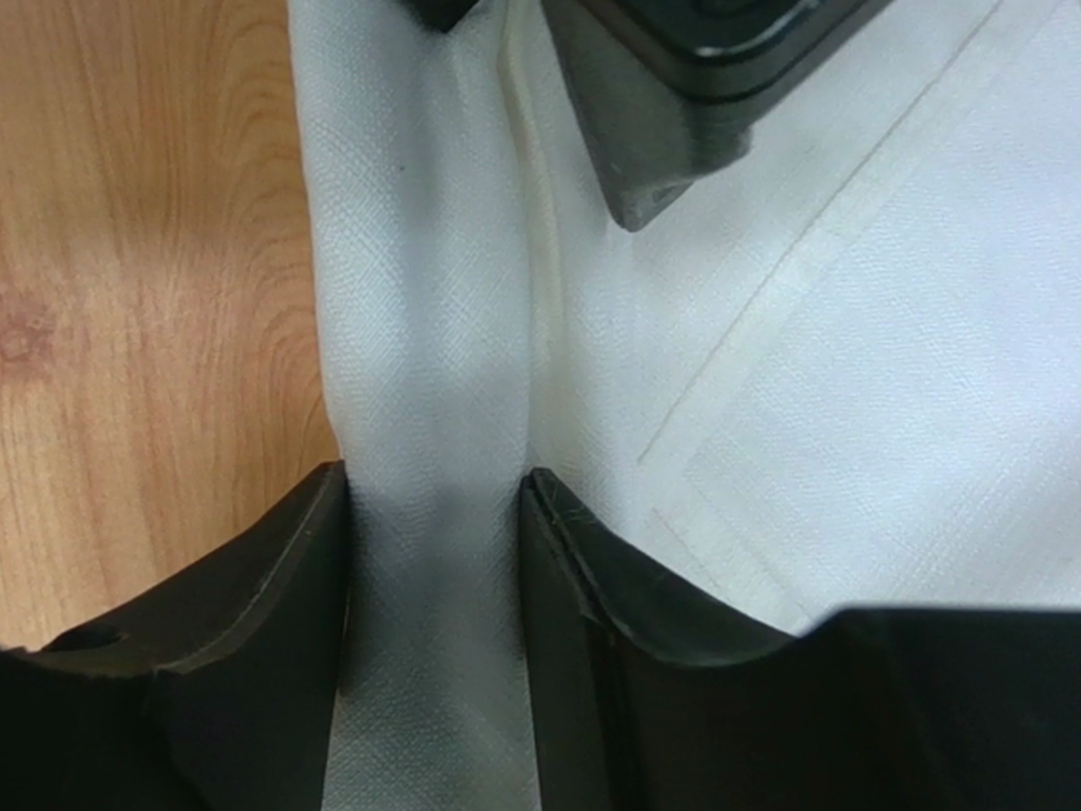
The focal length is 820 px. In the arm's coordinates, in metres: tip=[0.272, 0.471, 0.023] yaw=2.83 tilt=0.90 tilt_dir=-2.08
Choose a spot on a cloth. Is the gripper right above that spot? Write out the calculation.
Cloth: at (880, 385)
Spot straight below the gripper: (430, 487)
Error right in the picture ≈ 0.098 m
Error up in the picture ≈ 0.018 m
Picture right, in the arm's axes = (cos(yaw), sin(yaw)) = (cos(2.83), sin(2.83)) = (-0.952, 0.307)
Picture up, in the arm's axes = (-sin(yaw), cos(yaw)) = (-0.307, -0.952)
Move = error right × picture right + error up × picture up = 0.098 × (-0.952, 0.307) + 0.018 × (-0.307, -0.952) = (-0.099, 0.013) m
Goal = tip + move = (0.272, 0.471) + (-0.099, 0.013) = (0.173, 0.484) m
Distance to move = √((-0.099)² + 0.013²) = 0.100 m
Lined up (within 0.02 m)? 0.100 ≥ 0.02, so no
